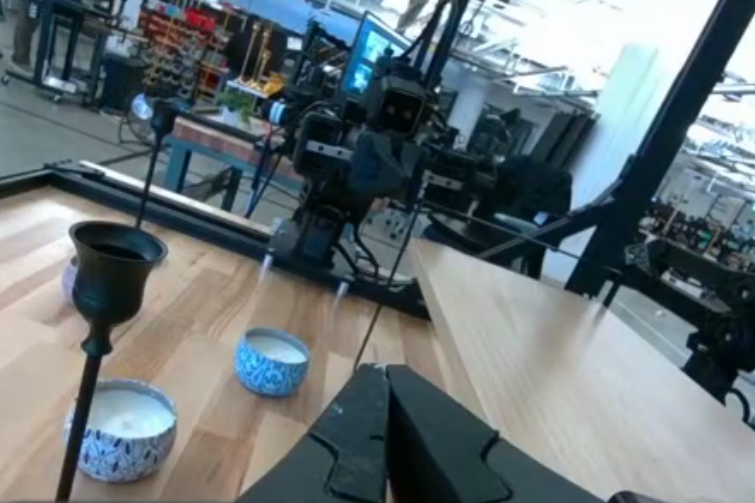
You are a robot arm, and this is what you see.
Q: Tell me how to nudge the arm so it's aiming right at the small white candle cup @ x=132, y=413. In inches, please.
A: Left: 5.3 inches, down: 4.9 inches
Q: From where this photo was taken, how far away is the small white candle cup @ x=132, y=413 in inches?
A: 13.4 inches
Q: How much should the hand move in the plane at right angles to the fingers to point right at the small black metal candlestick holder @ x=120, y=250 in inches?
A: Left: 3.4 inches, up: 0.2 inches
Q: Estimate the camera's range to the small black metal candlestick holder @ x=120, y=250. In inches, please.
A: 7.9 inches
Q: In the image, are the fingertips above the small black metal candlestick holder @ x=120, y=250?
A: No
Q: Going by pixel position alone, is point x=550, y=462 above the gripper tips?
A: No
